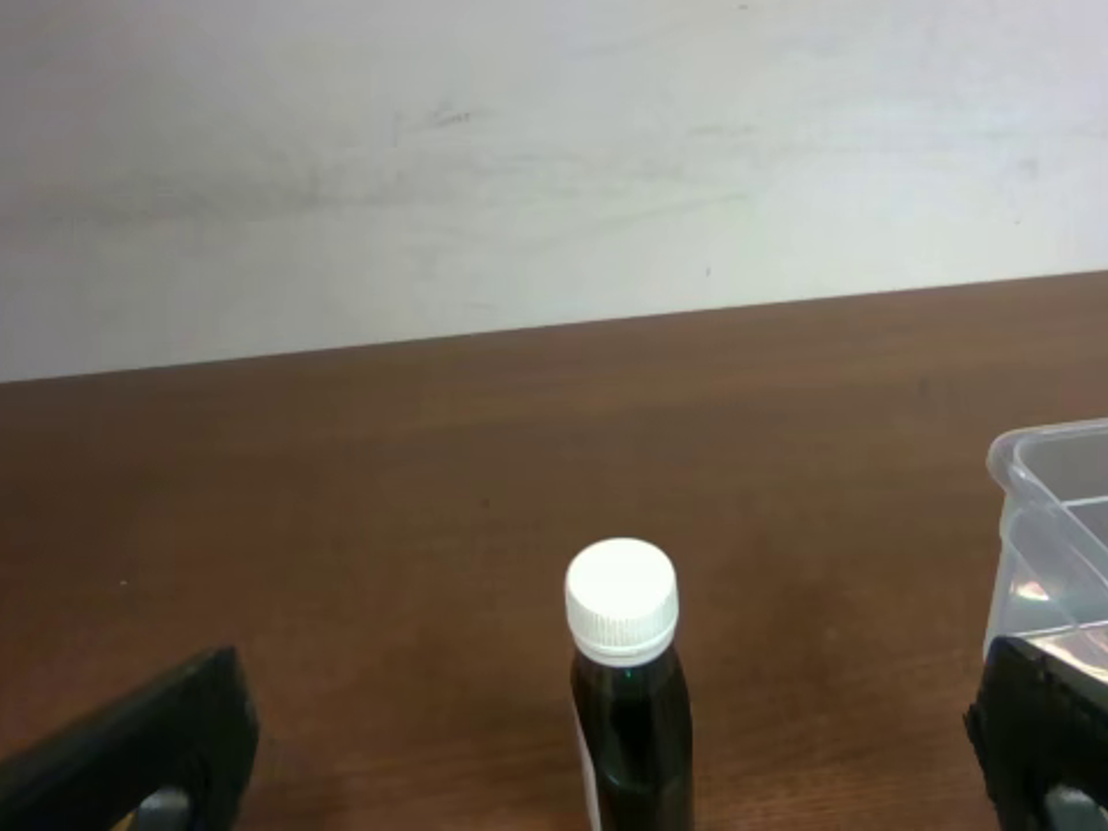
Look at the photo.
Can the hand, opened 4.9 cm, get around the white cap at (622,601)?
Yes

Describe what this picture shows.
A dark bottle with a white cap stands on a brown wooden surface between two black gripper fingers, with part of a clear plastic container at the right and a pale surface behind.

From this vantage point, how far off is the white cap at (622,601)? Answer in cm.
Approximately 19.2 cm

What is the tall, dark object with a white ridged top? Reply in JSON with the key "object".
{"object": "bottle"}

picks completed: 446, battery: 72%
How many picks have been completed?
446 picks have been completed.

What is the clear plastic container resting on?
the brown wooden surface

